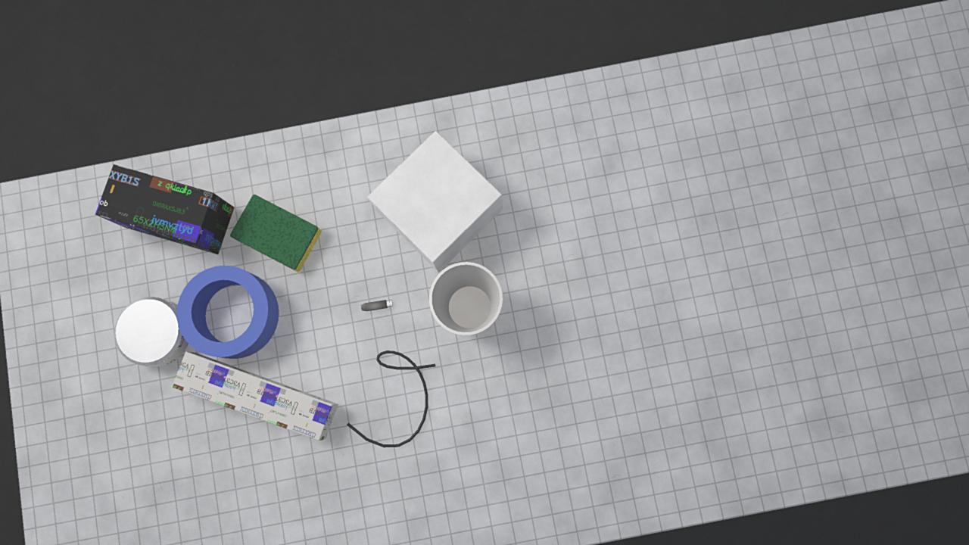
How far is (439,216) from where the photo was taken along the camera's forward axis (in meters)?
0.973

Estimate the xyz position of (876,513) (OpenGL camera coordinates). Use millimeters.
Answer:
(769, -473, -1621)

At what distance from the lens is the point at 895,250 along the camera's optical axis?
3.391 ft

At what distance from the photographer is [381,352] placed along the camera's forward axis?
103.0 centimetres

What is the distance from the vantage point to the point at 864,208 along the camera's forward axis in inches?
41.04

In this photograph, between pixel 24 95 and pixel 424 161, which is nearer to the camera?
pixel 424 161

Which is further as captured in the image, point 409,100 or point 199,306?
point 409,100

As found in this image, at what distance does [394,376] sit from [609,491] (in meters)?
0.298

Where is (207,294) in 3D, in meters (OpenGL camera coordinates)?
(-0.346, -0.028, -1.033)

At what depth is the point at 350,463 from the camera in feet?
3.329

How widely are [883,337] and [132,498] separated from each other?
0.945m

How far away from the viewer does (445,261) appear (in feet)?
3.357

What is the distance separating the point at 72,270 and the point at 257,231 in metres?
0.250

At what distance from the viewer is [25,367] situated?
1044 mm

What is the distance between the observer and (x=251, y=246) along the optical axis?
40.67 inches

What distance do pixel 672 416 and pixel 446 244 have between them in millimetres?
349

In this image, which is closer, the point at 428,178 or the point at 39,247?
the point at 428,178
